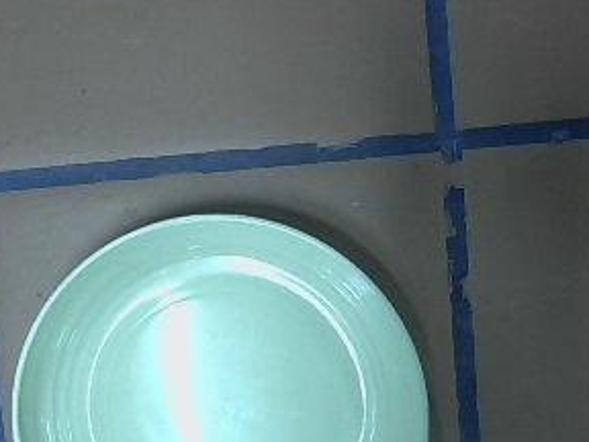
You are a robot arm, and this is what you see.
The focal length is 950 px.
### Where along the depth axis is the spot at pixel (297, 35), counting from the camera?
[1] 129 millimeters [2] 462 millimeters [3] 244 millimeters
2

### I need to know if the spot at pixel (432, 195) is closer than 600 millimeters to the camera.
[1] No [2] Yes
2

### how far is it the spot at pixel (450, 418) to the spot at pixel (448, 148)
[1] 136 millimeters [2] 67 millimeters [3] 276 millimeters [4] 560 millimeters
1

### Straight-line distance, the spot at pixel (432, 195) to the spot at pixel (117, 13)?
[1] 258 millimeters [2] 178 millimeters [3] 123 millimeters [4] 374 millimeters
2

